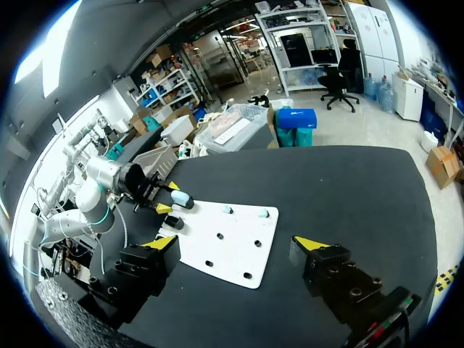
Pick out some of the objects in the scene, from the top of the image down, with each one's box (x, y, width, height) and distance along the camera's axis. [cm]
- clear plastic bin: [196, 104, 72, 49]; 81.6 cm
- cardboard box: [268, 105, 11, 44]; 118.6 cm
- cardboard box: [161, 107, 36, 21]; 269.2 cm
- cardboard box: [129, 107, 22, 28]; 282.6 cm
- blue box: [276, 109, 41, 20]; 113.2 cm
- gray plastic crate: [133, 145, 45, 54]; 54.6 cm
- white board with holes: [159, 201, 119, 88]; 27.4 cm

